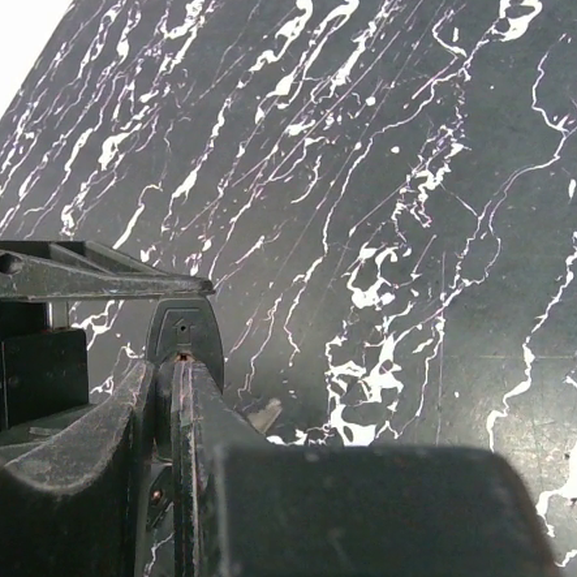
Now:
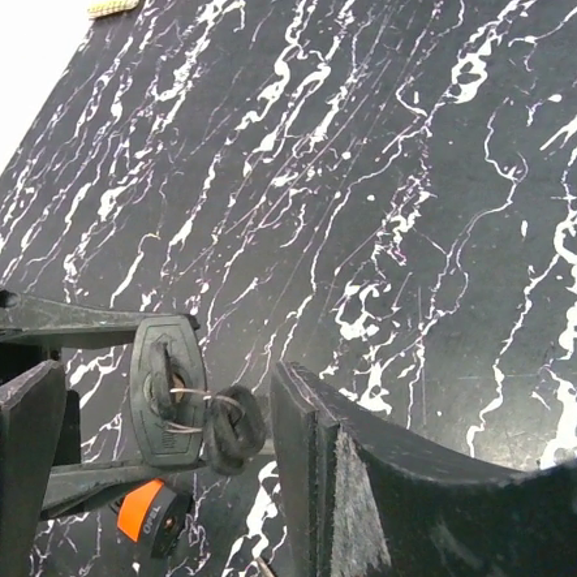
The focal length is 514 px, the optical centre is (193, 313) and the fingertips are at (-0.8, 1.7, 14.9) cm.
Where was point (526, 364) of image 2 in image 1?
[562, 344]
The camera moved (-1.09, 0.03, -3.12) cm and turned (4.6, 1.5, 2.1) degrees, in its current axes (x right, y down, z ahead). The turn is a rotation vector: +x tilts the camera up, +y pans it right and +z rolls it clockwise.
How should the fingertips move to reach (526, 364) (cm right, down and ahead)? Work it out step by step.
Same point in image 1: (562, 344)
Lens distortion: small
Without the rotation = (562, 344) rotated by (-4.6, -1.5, -2.1) degrees = (546, 372)
Shift in x = 546 - 526 = 20 px
Pixels from centre = 546 - 193 = 353 px
Depth = (focal length * move right - pixels from centre * move ahead) / shift = (514 * (-1.09) - 353 * (-3.12)) / 20 = (-560.26 - (-1101.36)) / 20 = 541.1 / 20 = 27.1 cm
Right of the camera ~ 17.8 cm
Down from the camera ~ 2.7 cm
Offset = (right, down, depth) - fingertips = (17.8, 2.7, 27.1) - (-0.8, 1.7, 14.9) = (18.6, 1.0, 12.2) cm
Between the fingers? no
